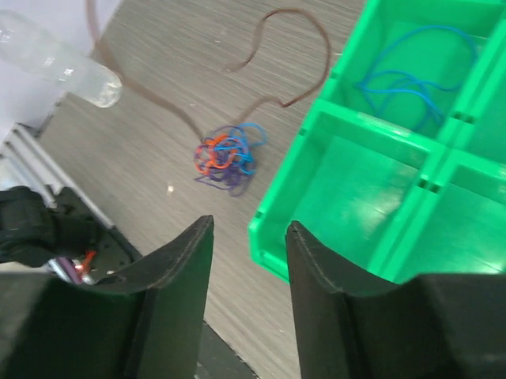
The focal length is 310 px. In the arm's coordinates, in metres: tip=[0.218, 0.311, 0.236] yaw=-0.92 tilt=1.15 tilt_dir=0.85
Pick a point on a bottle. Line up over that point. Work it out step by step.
Bottle: pixel (28, 46)
Going straight down, the gripper lands at: (328, 247)
Error right in the picture: about -0.337 m
Error up in the picture: about 0.245 m
Picture right, in the arm's axes = (cos(yaw), sin(yaw)) = (cos(-0.92), sin(-0.92)) = (0.606, -0.796)
Picture up, in the arm's axes = (-sin(yaw), cos(yaw)) = (0.796, 0.606)
Move = error right * picture right + error up * picture up = -0.337 * (0.606, -0.796) + 0.245 * (0.796, 0.606) = (-0.009, 0.417) m
New position = tip + move = (0.218, 0.311) + (-0.009, 0.417) = (0.209, 0.728) m
Distance to move = sqrt((-0.009)^2 + 0.417^2) = 0.417 m
Already lined up (within 0.02 m)? 0.417 >= 0.02, so no
